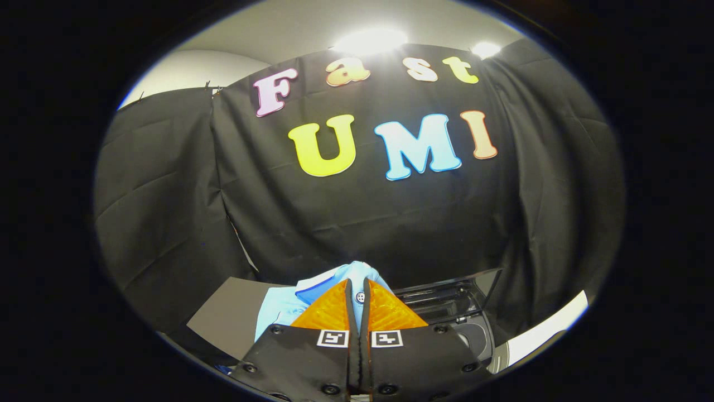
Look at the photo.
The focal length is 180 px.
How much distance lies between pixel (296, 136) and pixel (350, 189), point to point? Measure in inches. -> 16.1
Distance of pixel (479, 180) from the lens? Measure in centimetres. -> 78.8
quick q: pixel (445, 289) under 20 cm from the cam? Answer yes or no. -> no
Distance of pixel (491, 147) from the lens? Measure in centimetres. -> 72.6
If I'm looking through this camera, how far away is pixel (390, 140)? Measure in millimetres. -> 763
